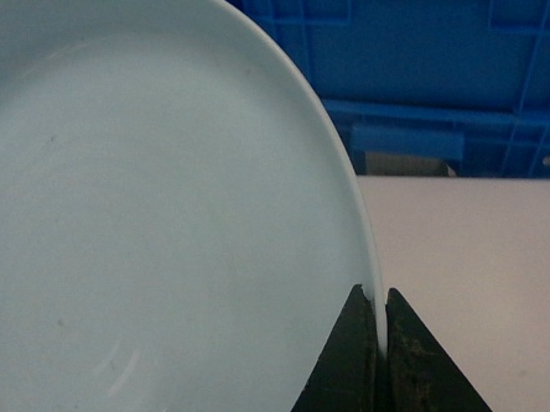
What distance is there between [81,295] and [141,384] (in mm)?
30

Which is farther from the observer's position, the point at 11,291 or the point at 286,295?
the point at 11,291

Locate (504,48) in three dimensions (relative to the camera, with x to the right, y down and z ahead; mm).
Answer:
(183, -126, 376)

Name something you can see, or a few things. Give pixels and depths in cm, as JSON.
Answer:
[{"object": "blue tray", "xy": [274, 3], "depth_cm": 39.9}]

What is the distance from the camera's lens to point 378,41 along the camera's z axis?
15.68 inches

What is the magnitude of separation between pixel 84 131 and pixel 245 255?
62 millimetres

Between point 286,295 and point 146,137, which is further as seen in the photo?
point 146,137

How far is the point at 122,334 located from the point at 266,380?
0.04 m

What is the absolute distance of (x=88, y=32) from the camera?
0.453 feet

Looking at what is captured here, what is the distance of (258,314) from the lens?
0.12m

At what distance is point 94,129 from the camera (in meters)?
0.14

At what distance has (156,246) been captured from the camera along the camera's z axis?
0.13 metres

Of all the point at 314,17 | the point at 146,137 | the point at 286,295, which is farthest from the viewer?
the point at 314,17

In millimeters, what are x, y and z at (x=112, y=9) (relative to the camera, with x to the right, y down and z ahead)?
(-41, -50, 130)

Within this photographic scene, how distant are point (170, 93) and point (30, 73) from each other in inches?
1.83

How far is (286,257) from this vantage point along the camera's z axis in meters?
0.11

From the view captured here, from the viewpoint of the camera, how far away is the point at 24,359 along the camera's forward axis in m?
0.14

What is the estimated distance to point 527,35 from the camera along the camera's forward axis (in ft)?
1.19
